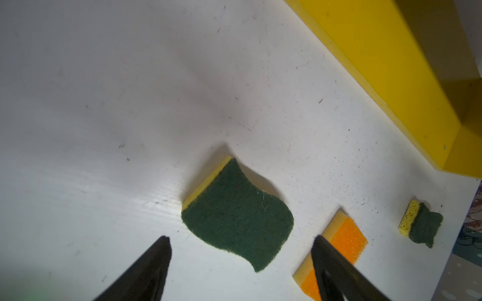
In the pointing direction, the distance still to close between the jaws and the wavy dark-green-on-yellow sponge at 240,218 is 2.1 inches.
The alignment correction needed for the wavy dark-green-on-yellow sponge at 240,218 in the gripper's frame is 0.1 inches to the right and 1.6 inches down.
